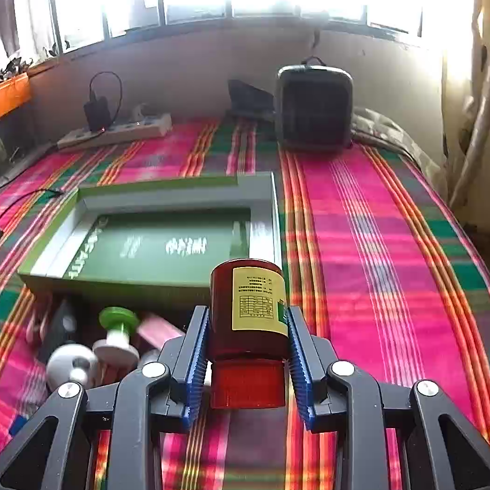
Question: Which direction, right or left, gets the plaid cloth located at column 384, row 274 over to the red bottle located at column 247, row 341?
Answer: left

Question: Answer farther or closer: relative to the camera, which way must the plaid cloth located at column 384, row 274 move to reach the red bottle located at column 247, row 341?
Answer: closer

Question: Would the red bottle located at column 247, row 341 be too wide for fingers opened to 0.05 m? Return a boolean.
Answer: false

